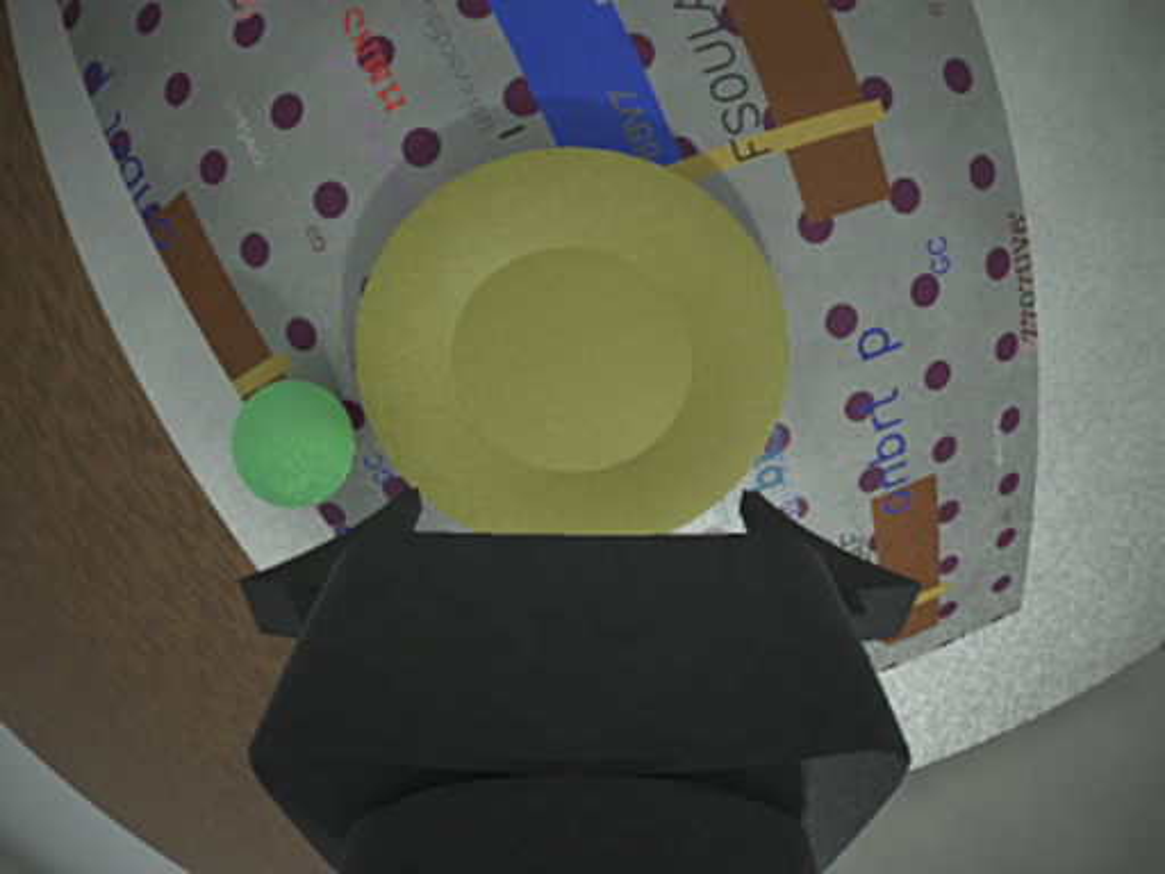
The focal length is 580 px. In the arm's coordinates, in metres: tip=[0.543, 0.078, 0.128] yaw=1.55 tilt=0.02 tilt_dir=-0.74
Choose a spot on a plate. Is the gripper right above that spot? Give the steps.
Plate: pixel (572, 347)
Spot straight below the gripper: (584, 347)
Error right in the image: about -0.005 m
Error up in the image: about 0.001 m
Image right, in the arm's axes = (cos(yaw), sin(yaw)) = (cos(1.55), sin(1.55)) = (0.021, 1.000)
Image up, in the arm's axes = (-sin(yaw), cos(yaw)) = (-1.000, 0.021)
Move = error right * image right + error up * image up = -0.005 * (0.021, 1.000) + 0.001 * (-1.000, 0.021) = (-0.001, -0.005) m
Target = tip + move = (0.543, 0.078) + (-0.001, -0.005) = (0.542, 0.073) m
Length of the move = sqrt((-0.001)^2 + (-0.005)^2) = 0.005 m
Lined up (within 0.02 m)? 0.005 < 0.02, so yes
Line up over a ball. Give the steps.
Ball: pixel (292, 444)
Spot straight below the gripper: (584, 347)
Error right in the image: about -0.115 m
Error up in the image: about -0.021 m
Image right, in the arm's axes = (cos(yaw), sin(yaw)) = (cos(1.55), sin(1.55)) = (0.021, 1.000)
Image up, in the arm's axes = (-sin(yaw), cos(yaw)) = (-1.000, 0.021)
Move = error right * image right + error up * image up = -0.115 * (0.021, 1.000) + (-0.021) * (-1.000, 0.021) = (0.019, -0.115) m
Target = tip + move = (0.543, 0.078) + (0.019, -0.115) = (0.562, -0.037) m
Length of the move = sqrt(0.019^2 + (-0.115)^2) = 0.117 m
Lined up already (within 0.02 m)? 0.117 >= 0.02, so no
